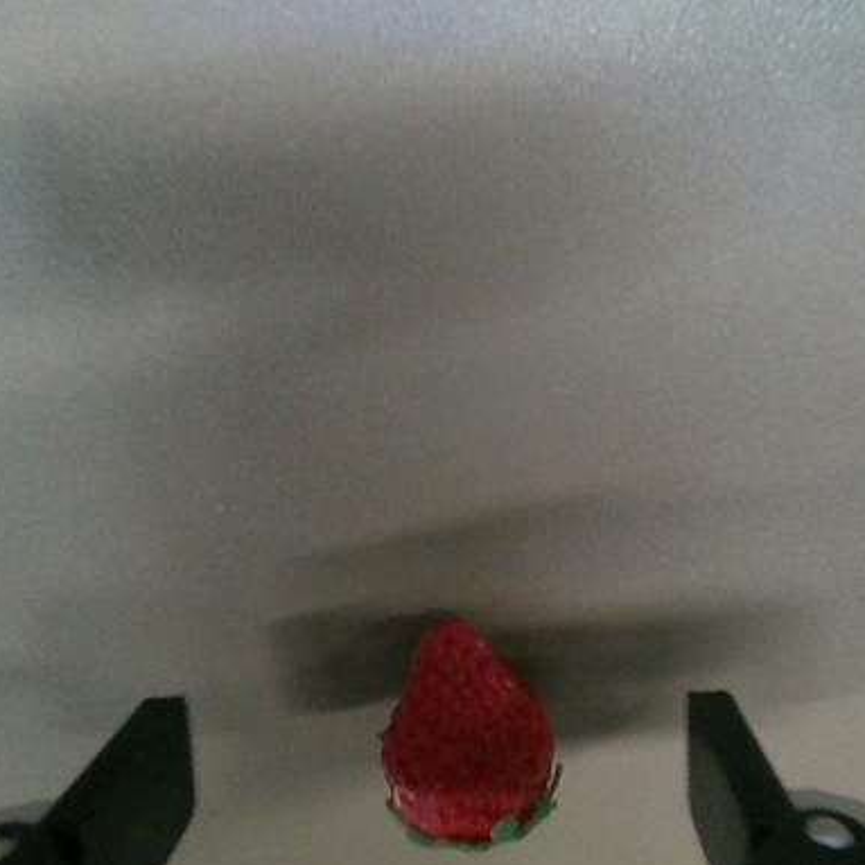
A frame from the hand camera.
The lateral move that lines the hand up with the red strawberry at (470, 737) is 0.6 cm to the right.
